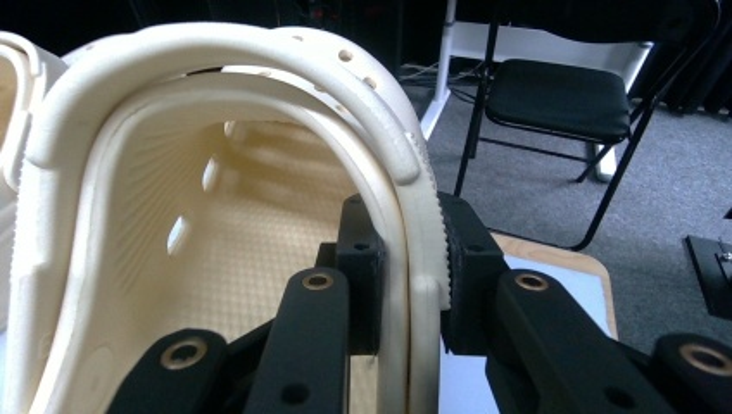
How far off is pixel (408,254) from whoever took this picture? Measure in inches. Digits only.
3.3
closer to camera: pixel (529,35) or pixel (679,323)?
pixel (679,323)
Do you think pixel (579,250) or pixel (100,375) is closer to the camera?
pixel (100,375)
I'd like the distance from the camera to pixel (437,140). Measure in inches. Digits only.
65.5
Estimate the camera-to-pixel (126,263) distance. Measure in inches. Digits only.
4.3
